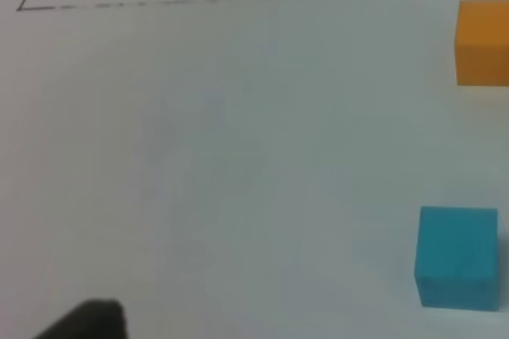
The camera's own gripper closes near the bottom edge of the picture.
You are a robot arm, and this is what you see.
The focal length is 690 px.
Is the blue block located at [457, 258] positioned less than 0.1 metres from the arm's fingertips? Reply YES or NO.
NO

How far does the orange block located at [488, 44] lie from the point of view of this shot (m)? Just the number.
0.433

Give me the side offset to the orange block located at [488, 44], measured from the fingertips. (in m)
right: 0.084

